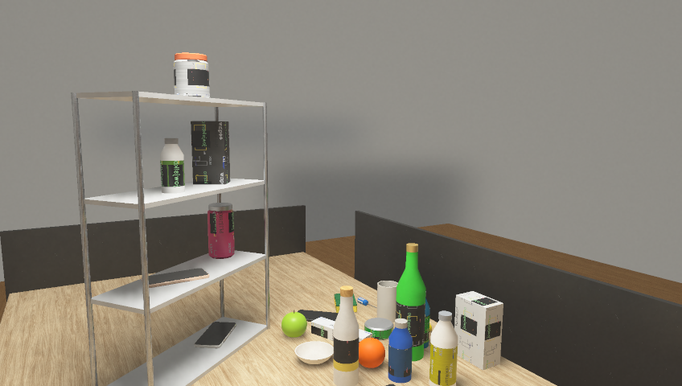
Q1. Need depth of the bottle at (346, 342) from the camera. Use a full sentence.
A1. The bottle at (346, 342) has a depth from the camera of 1.079m.

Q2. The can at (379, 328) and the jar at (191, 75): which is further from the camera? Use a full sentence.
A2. Comparing the can at (379, 328) with the jar at (191, 75), the object at greater depth is the can.

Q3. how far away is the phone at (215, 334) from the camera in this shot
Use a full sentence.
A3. The camera sees the phone at (215, 334) at a depth of 1.325m.

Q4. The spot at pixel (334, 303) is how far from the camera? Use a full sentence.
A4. From where the picture was taken, the spot at pixel (334, 303) is about 1.594m away.

